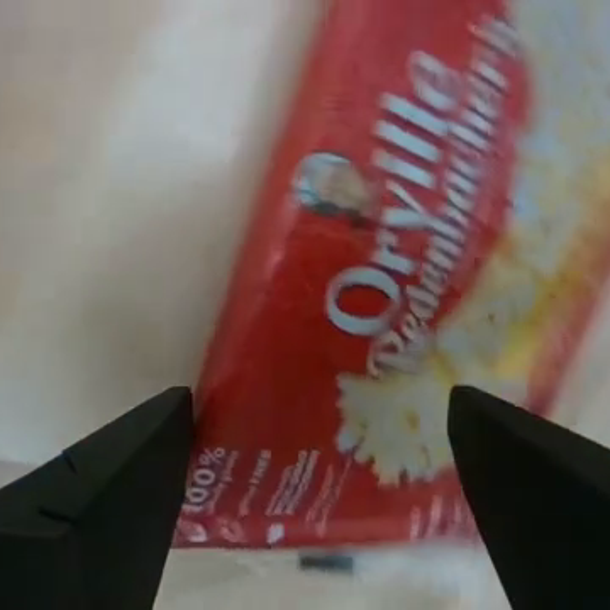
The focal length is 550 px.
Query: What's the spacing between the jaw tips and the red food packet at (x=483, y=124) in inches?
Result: 2.6
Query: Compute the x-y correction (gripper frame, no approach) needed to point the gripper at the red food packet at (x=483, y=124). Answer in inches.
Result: 1.3 right, 2.1 up
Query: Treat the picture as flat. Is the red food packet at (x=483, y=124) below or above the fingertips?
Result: above
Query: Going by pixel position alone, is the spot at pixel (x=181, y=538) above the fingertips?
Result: no
